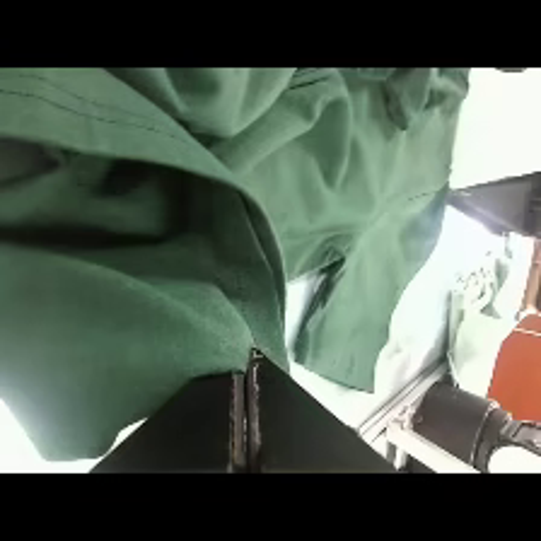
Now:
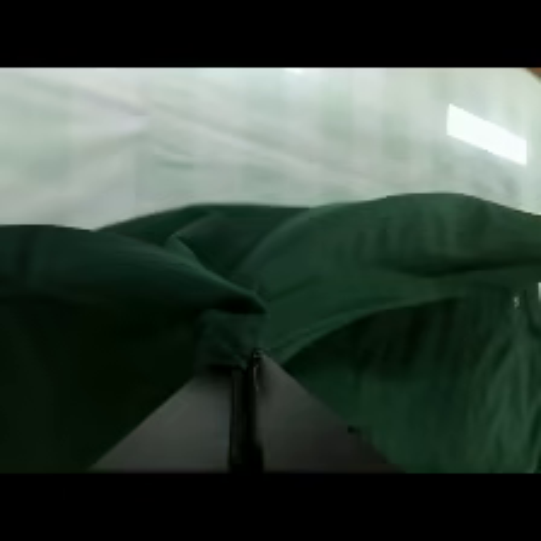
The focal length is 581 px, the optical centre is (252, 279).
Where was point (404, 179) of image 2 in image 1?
out of view
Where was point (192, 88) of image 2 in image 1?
out of view
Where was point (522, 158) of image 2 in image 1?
out of view
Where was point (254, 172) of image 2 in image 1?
out of view
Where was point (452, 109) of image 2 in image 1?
out of view
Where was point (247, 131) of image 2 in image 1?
out of view
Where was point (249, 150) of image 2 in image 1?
out of view
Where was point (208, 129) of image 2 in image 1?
out of view
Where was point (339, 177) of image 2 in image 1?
out of view
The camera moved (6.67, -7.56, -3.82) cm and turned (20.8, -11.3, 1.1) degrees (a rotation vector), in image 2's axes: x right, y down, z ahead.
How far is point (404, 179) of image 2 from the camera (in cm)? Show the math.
Same point in image 1: out of view, so can't triangulate
Estimated depth ≈ 48.8 cm
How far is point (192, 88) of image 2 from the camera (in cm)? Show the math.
Same point in image 1: out of view, so can't triangulate
Estimated depth ≈ 34.3 cm
